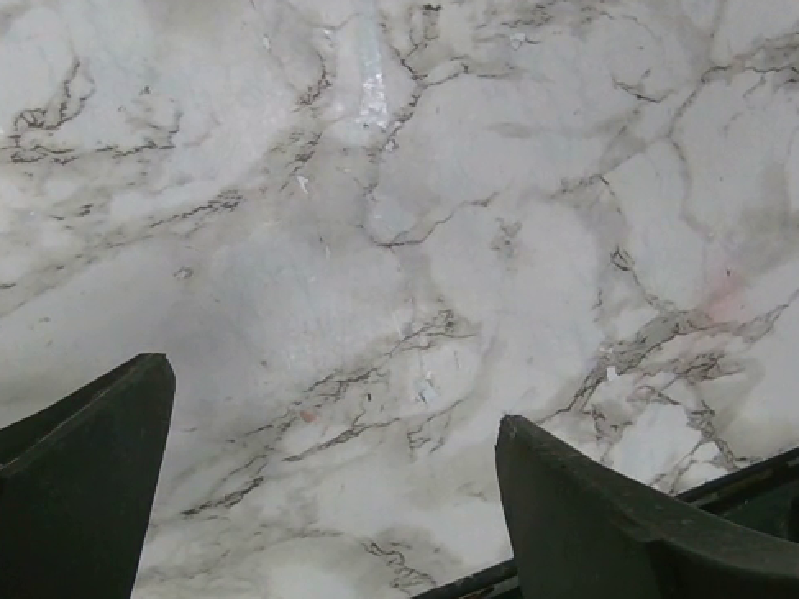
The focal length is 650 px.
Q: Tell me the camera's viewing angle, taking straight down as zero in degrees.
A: 27 deg.
